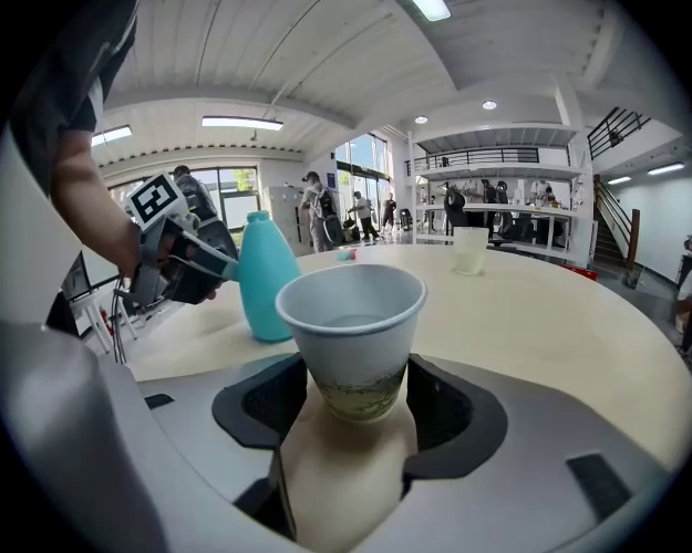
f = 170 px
Distance (the surface at 420,333, the surface at 433,353): 3 centimeters
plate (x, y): not in this picture
proximity winner the surface at 393,292 vs the bottle: the surface at 393,292
